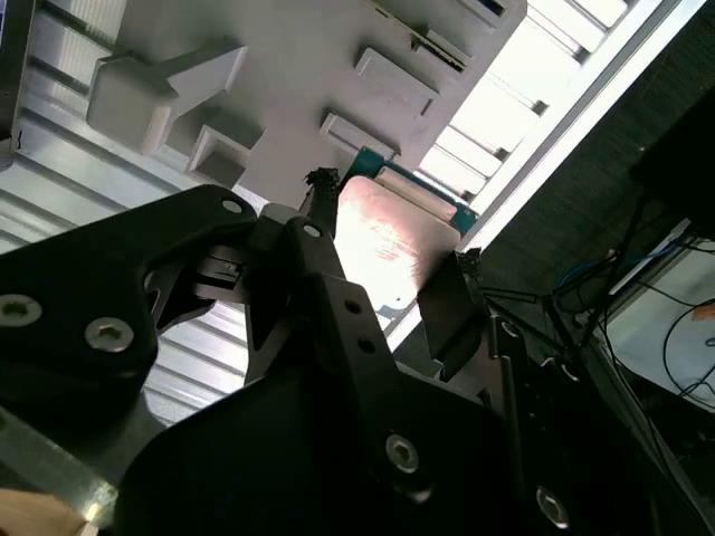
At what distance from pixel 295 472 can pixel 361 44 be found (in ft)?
0.928

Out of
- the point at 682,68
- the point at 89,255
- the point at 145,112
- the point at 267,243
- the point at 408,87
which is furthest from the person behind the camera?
the point at 682,68

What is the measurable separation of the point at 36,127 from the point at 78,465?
365 millimetres

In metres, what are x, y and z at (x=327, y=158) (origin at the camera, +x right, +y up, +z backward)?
(-0.020, 0.080, -0.327)

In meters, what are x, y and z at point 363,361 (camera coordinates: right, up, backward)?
(0.001, -0.016, -0.074)

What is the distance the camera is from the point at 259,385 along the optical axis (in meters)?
0.073

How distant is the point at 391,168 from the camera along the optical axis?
136mm

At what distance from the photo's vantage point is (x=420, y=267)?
0.150m

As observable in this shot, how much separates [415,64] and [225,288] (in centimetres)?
24.1

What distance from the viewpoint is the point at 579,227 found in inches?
50.17

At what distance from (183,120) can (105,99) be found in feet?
0.495

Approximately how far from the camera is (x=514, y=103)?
0.307 m

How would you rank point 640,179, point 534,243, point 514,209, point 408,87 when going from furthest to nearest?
point 534,243 > point 640,179 > point 514,209 > point 408,87

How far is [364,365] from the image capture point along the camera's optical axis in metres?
0.074

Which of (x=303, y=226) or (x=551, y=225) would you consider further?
(x=551, y=225)

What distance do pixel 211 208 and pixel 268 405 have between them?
0.052m

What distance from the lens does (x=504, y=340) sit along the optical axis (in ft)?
0.363

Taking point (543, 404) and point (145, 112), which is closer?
point (543, 404)

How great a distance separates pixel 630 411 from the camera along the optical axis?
1075 millimetres

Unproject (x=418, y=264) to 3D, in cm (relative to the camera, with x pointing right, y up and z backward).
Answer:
(2.1, 0.1, -15.0)

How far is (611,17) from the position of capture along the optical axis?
0.277 metres

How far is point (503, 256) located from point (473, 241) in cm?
103.1
